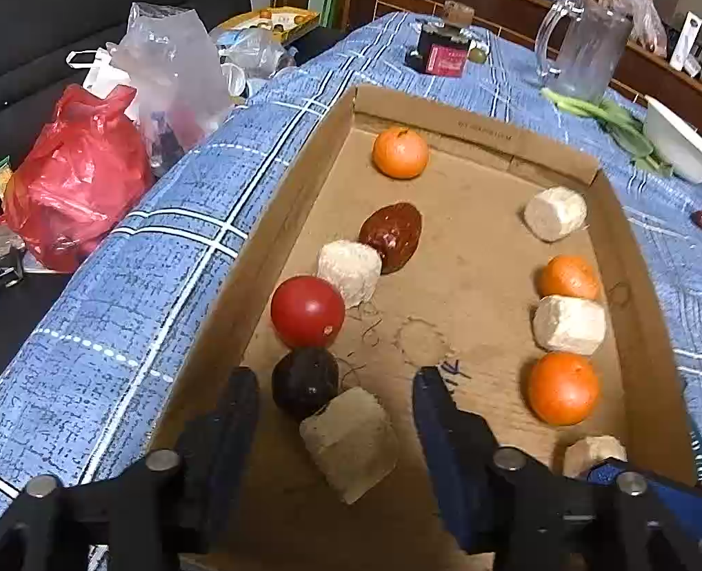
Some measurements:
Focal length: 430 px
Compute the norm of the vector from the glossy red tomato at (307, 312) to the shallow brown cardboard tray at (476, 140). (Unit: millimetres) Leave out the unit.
208
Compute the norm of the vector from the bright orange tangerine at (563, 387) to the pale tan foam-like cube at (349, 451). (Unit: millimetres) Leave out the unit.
94
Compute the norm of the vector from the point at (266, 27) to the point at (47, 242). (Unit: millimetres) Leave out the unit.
817
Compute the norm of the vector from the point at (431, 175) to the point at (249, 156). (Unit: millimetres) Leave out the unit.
122
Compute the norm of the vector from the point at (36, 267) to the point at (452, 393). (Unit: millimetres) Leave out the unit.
644
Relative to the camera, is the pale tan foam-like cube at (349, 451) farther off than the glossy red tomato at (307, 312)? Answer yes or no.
No.
